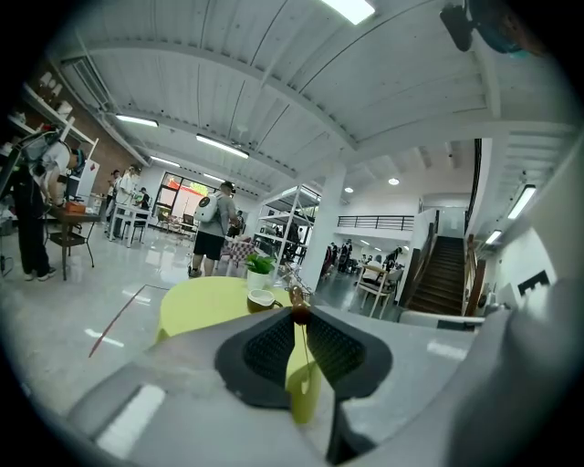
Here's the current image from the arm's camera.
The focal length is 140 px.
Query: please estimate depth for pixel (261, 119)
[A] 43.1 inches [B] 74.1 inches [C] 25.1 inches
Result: B
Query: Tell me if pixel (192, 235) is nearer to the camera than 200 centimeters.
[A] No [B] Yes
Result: A
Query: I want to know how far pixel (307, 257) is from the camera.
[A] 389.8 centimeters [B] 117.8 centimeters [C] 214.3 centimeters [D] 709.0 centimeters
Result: C
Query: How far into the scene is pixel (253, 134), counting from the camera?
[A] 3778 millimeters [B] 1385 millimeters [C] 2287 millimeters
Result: C
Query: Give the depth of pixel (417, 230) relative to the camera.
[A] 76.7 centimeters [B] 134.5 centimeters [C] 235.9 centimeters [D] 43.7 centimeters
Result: C
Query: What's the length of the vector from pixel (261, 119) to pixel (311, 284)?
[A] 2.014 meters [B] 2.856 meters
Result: B
